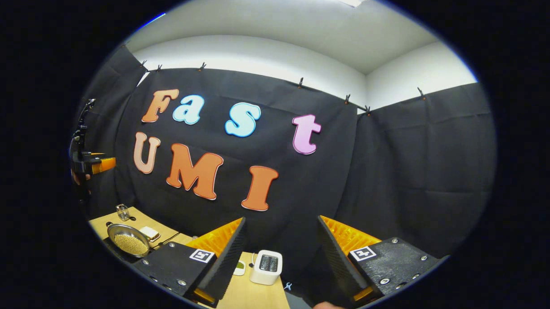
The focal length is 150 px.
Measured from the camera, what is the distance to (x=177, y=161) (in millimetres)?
659

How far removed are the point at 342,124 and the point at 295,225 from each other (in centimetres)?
62.5

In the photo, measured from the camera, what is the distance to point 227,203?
67.7cm

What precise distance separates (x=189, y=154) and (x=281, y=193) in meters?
0.51

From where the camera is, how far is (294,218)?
0.63 m

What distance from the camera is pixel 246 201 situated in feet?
2.18

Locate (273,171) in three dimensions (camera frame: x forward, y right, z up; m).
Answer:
(0.676, -0.006, -0.086)

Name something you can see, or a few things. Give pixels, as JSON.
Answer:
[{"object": "bench", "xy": [257, 298]}, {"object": "white box", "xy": [266, 273]}]

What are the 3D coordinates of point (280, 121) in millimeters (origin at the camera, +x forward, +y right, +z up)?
(713, 27, 186)

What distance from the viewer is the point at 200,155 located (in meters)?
0.68

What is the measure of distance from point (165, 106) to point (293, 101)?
2.536 feet

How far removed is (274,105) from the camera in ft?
2.35

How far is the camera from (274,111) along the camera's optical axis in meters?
0.71

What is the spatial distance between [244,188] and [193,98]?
2.093 ft

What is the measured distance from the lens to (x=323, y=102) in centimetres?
74.3
